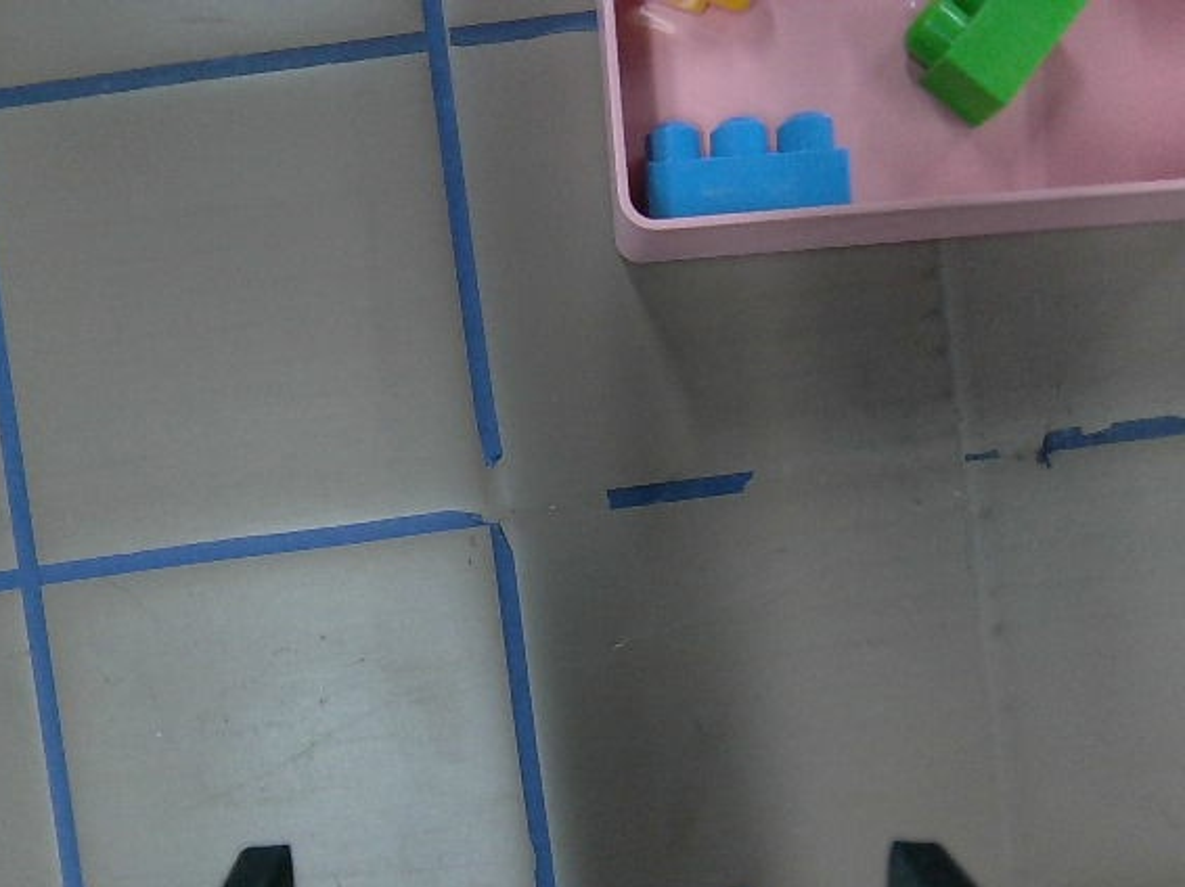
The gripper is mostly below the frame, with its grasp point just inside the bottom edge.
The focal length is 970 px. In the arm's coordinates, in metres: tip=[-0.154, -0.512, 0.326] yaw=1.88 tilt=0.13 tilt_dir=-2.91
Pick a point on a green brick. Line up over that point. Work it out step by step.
Green brick: pixel (978, 51)
Where the gripper would land: (545, 628)
Error right in the image ≈ 0.204 m
Error up in the image ≈ 0.268 m
Image right, in the arm's axes = (cos(yaw), sin(yaw)) = (cos(1.88), sin(1.88)) = (-0.304, 0.953)
Image up, in the arm's axes = (-sin(yaw), cos(yaw)) = (-0.953, -0.304)
Move = error right × image right + error up × image up = 0.204 × (-0.304, 0.953) + 0.268 × (-0.953, -0.304) = (-0.317, 0.113) m
New position = tip + move = (-0.154, -0.512) + (-0.317, 0.113) = (-0.471, -0.399) m
Length of the move = √((-0.317)² + 0.113²) = 0.337 m
Lined up before the move (within 0.02 m)? 0.337 ≥ 0.02, so no
